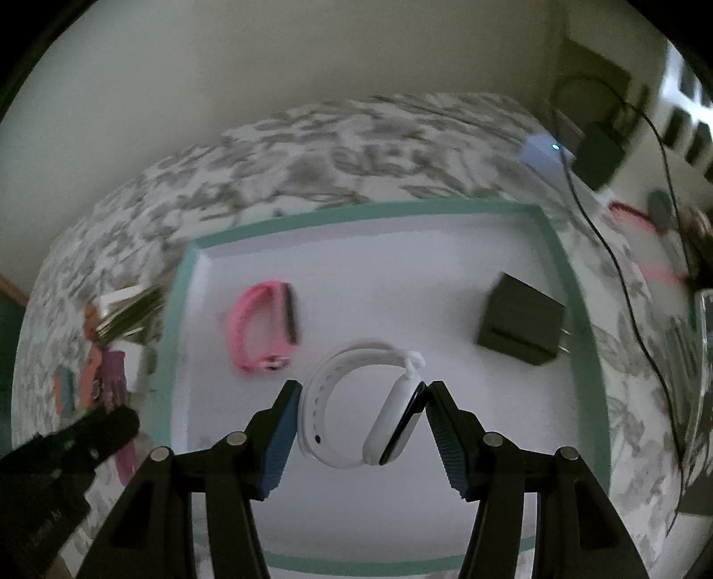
Input: Give me the range from the camera to pixel column 448, row 438. [millimeters] Use a full sentence.
Output: Measured from the camera, pixel column 448, row 438 is 84 millimetres away.
Input: Does the camera see pixel column 521, row 217 at a greater distance than pixel column 253, row 187?
Output: no
Input: the depth at pixel column 360, row 230 in millimeters? Use a full sentence.
Output: Along the camera's viewing axis, pixel column 360, row 230 is 204 millimetres out.
Input: Need the camera-distance difference: pixel column 398, row 184 minus pixel column 288, row 224. [millimeters] Use a full sentence.
Output: The depth offset of pixel column 398, row 184 relative to pixel column 288, row 224 is 37 millimetres.
Input: Range to pixel column 361, row 393 in millimeters? Use a full sentence.
Output: The image puts pixel column 361, row 393 at a depth of 163 millimetres.
